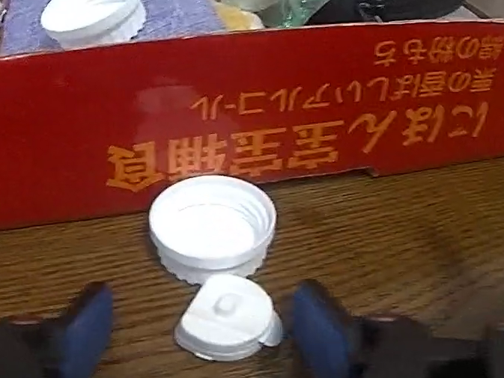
Input: Tell which is farther away: the white flip-top cap at (231, 316) or the white round lid at (207, 222).
Output: The white round lid.
Input: From the white flip-top cap at (231, 316), how far is the white round lid at (207, 222)? A rough figure will do.
Output: Approx. 36 mm.
Input: Measure the width of the white flip-top cap at (231, 316) from the image. A rough figure will do.
Output: Approx. 27 mm.
Input: Edge to edge, how wide is the white round lid at (207, 222)? A rough figure will do.
Output: Approx. 40 mm.
